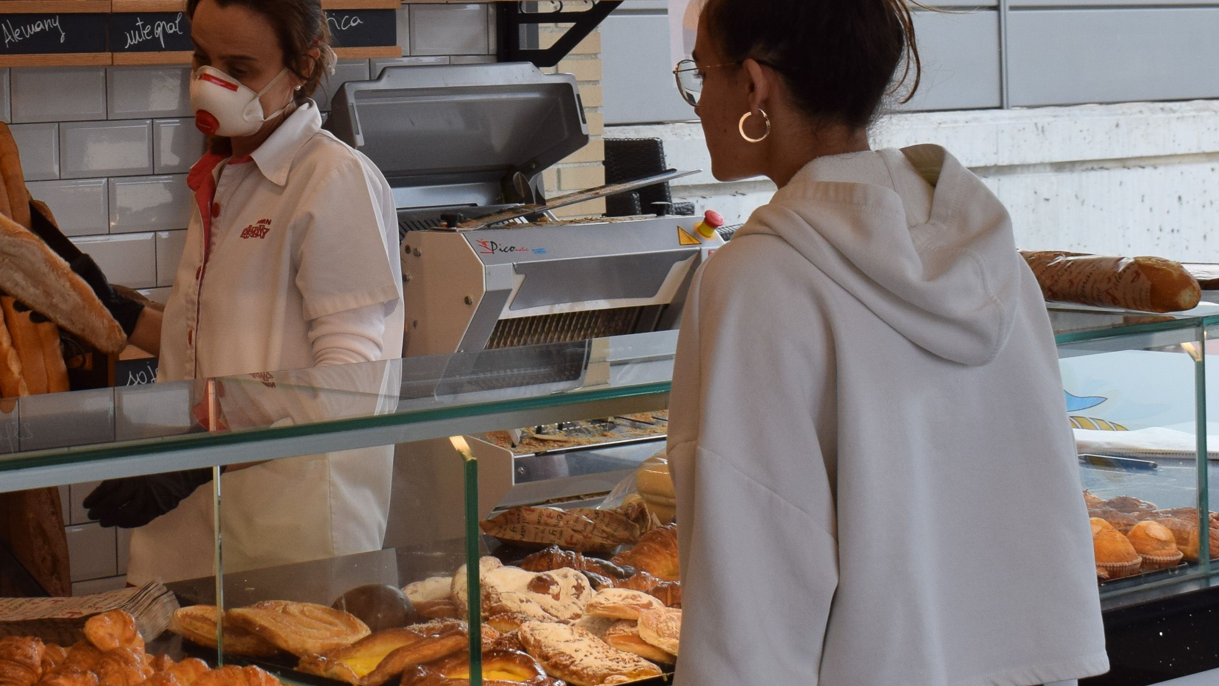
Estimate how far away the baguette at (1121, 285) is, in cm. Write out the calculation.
Edge pixels: (1035, 277), (1199, 286)
Real size ≈ 18.2 cm
Apparent size = √((1199 - 1035)² + (286 - 277)²) = 164 px
Focal length ≈ 2200 px
Distance from the camera = focal length · real size / apparent size = 2200 · 18.2 / 164 = 244.1 cm
